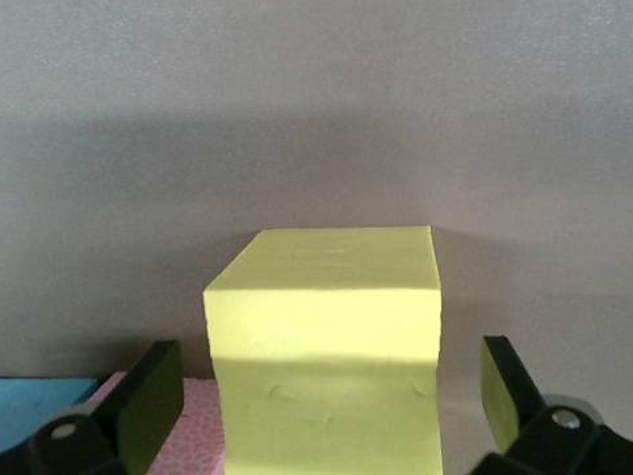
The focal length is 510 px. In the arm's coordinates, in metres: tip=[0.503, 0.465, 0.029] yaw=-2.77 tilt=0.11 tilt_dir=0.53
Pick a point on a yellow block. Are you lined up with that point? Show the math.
Yellow block: at (327, 344)
Going straight down, the gripper lands at: (332, 346)
Gap right in the picture: about 0.005 m
Gap up in the picture: about 0.018 m
Picture right, in the arm's axes = (cos(yaw), sin(yaw)) = (cos(-2.77), sin(-2.77)) = (-0.932, -0.363)
Picture up, in the arm's axes = (-sin(yaw), cos(yaw)) = (0.363, -0.932)
Move = gap right * picture right + gap up * picture up = 0.005 * (-0.932, -0.363) + 0.018 * (0.363, -0.932) = (0.002, -0.019) m
New position = tip + move = (0.503, 0.465) + (0.002, -0.019) = (0.505, 0.446) m
Length of the move = sqrt(0.002^2 + (-0.019)^2) = 0.019 m
Lined up (within 0.02 m)? 0.019 < 0.02, so yes
